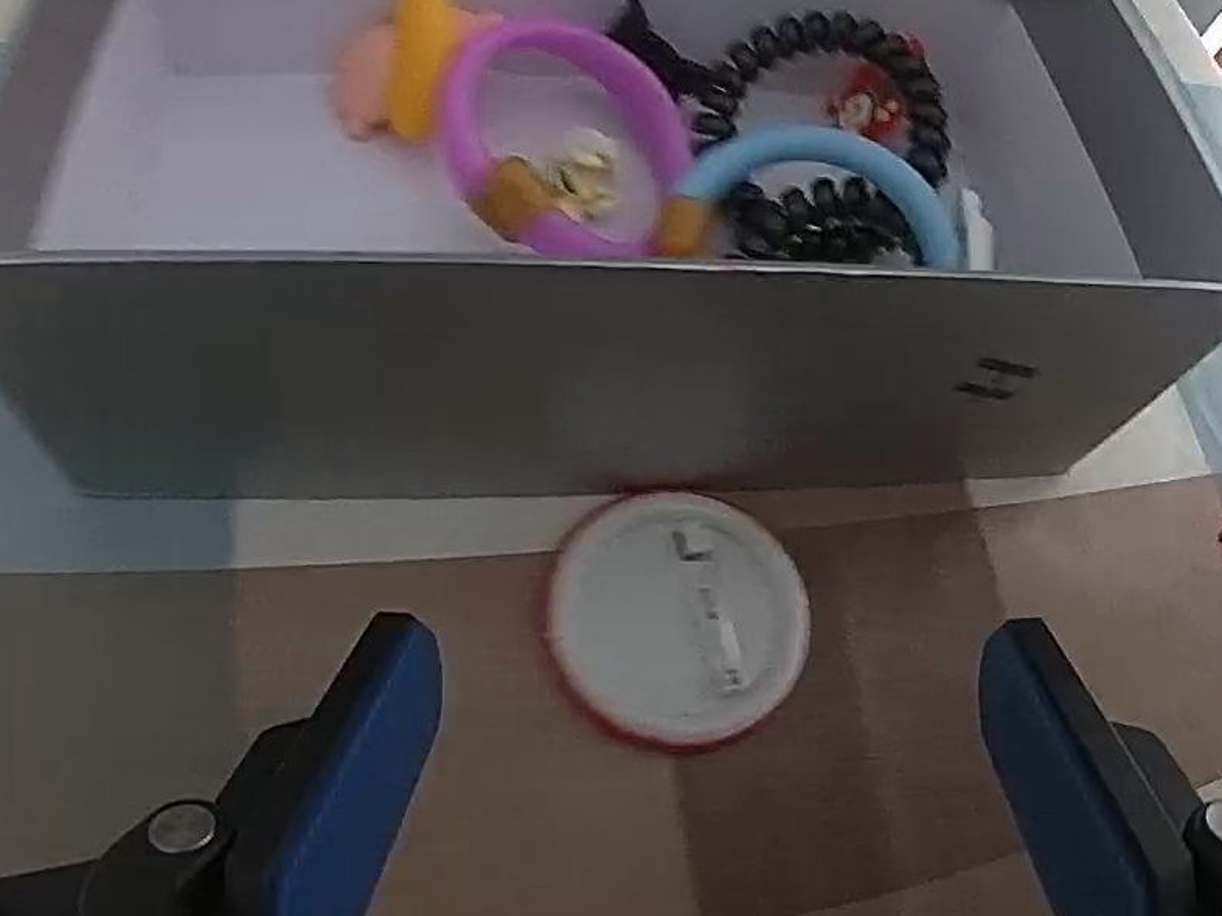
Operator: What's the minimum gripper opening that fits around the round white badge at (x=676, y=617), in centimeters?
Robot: 4.1 cm
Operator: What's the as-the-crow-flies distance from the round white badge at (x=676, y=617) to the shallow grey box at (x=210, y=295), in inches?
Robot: 3.3 in
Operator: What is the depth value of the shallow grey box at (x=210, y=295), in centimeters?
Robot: 9.2 cm
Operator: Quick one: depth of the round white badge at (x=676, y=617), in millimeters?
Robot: 144 mm
